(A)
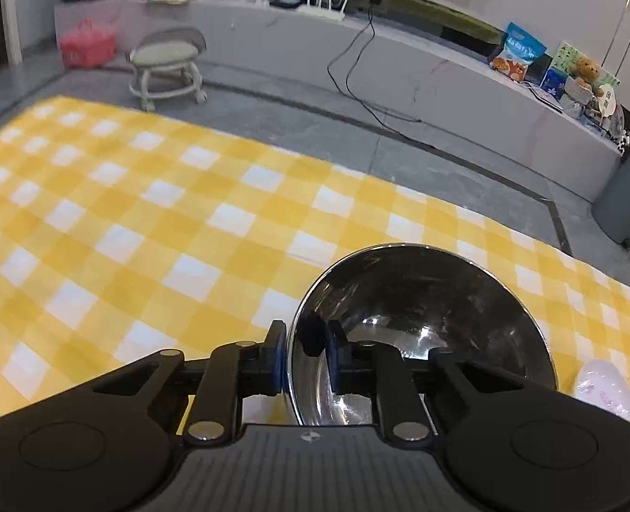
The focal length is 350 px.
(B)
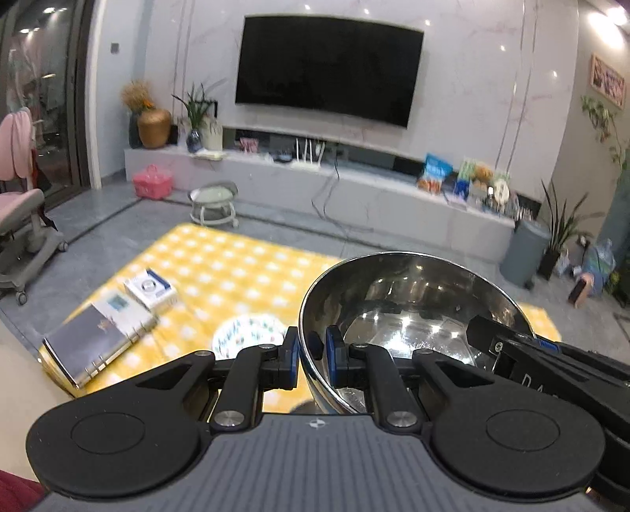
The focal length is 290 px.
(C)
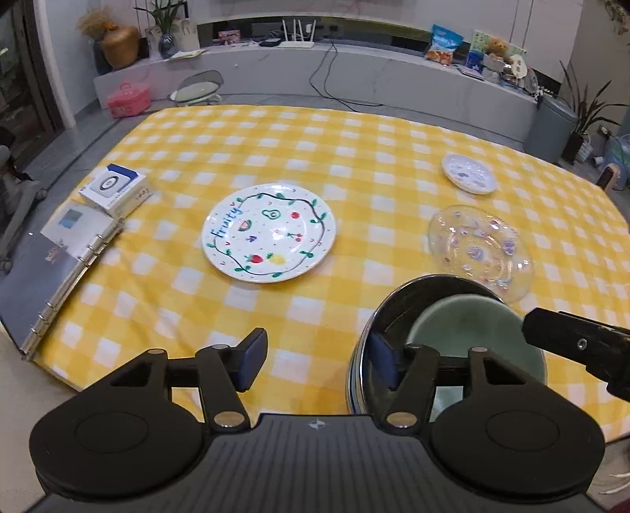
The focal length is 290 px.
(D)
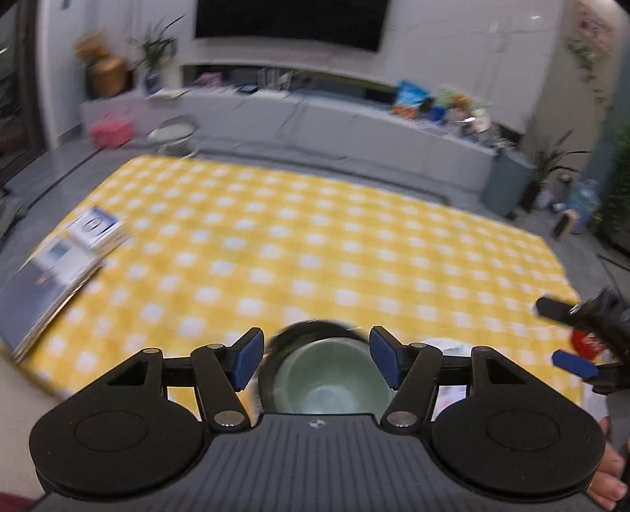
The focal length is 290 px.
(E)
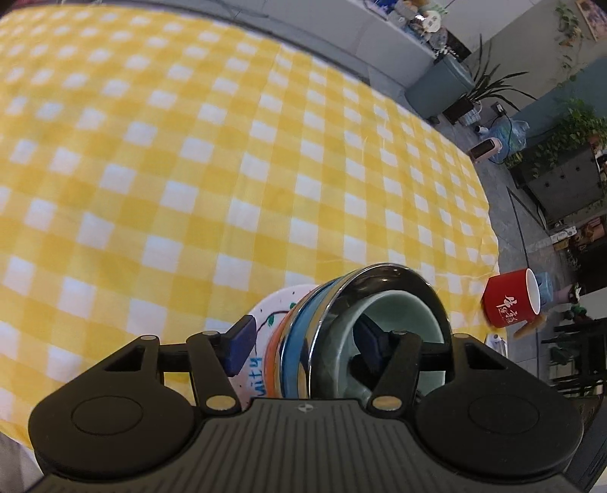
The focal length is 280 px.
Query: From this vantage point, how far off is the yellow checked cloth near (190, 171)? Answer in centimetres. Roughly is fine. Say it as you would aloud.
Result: twenty-three centimetres
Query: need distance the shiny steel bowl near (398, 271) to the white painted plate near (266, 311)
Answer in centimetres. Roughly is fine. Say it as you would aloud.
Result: eleven centimetres
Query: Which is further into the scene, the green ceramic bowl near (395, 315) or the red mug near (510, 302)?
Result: the red mug
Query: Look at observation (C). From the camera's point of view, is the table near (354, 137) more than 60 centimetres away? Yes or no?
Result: no
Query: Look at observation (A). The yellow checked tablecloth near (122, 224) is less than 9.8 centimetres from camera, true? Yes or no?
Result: no
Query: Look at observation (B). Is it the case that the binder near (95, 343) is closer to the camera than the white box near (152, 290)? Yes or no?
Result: yes
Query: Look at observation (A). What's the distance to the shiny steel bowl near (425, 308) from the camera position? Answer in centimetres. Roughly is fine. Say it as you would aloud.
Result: sixteen centimetres
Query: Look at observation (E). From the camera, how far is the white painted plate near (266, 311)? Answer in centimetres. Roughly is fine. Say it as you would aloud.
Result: twenty-two centimetres
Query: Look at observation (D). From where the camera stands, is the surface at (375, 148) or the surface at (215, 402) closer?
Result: the surface at (215, 402)
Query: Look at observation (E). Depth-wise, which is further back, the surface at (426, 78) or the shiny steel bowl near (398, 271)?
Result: the surface at (426, 78)
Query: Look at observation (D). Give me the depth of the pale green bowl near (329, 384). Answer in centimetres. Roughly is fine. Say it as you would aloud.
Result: twenty-four centimetres
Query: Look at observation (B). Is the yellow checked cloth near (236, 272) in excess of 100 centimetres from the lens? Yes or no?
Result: no
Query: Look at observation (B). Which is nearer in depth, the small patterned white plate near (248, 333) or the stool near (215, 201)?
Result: the small patterned white plate
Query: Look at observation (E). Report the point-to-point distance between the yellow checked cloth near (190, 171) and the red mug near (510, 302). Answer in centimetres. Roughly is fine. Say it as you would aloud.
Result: forty-eight centimetres
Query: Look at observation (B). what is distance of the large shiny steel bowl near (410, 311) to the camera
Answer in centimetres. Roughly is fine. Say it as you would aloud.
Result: eighteen centimetres
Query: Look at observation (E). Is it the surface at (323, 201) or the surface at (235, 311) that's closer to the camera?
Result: the surface at (235, 311)
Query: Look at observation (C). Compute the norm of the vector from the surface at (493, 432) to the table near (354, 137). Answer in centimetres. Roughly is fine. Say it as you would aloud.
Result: forty-five centimetres
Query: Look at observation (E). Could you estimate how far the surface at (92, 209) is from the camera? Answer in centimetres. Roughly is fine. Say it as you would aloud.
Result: eighteen centimetres
